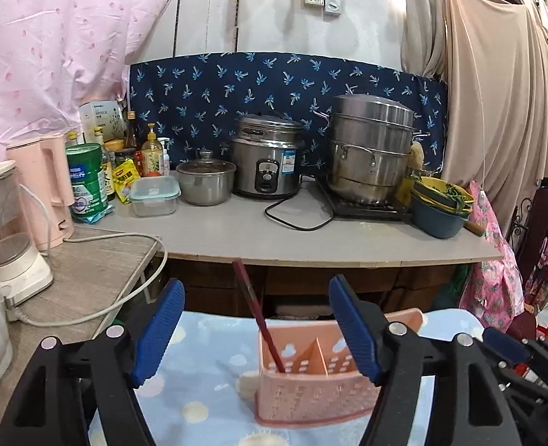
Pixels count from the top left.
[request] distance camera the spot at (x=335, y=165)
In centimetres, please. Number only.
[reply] 76
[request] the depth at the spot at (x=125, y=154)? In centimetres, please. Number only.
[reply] 72
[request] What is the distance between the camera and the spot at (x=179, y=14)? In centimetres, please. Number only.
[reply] 80
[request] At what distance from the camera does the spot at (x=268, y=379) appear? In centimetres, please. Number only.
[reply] 19
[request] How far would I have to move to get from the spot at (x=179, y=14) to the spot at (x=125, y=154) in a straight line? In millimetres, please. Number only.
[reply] 736
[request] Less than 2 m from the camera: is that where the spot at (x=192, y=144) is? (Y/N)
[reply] Y.
